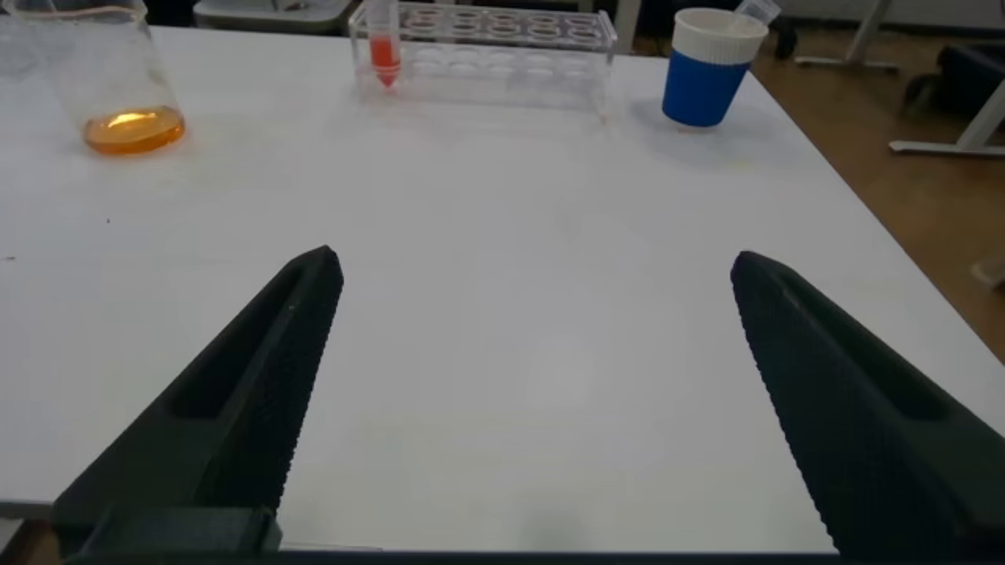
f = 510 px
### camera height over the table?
It's 228 mm up.

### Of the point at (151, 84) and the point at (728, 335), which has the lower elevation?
It's the point at (728, 335).

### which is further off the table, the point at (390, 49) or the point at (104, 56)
It's the point at (104, 56).

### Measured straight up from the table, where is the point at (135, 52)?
It's 75 mm up.

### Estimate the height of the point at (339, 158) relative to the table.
It's 0 mm up.

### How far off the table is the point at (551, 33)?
Its height is 61 mm.

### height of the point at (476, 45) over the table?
It's 34 mm up.

